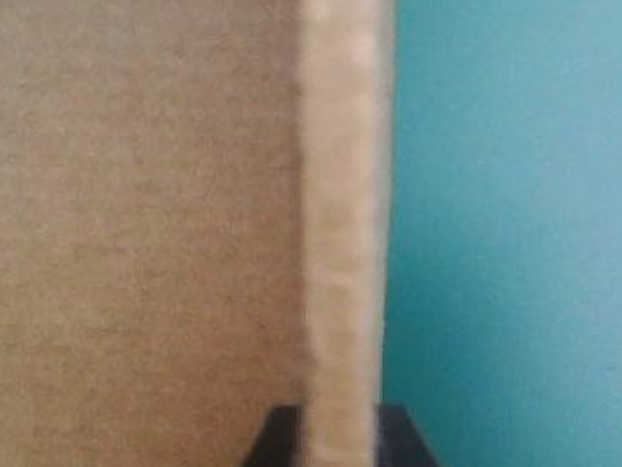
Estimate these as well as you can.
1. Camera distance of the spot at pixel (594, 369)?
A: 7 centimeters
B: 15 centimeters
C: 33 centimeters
C
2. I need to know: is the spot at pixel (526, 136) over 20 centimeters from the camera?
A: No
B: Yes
B
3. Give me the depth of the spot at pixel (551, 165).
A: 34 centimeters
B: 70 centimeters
A
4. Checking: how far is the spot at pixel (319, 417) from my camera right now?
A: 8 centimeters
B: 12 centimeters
A
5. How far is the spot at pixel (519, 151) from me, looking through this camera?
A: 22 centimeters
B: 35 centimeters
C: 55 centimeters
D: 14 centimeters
B
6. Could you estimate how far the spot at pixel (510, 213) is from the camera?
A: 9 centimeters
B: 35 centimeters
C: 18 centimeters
B
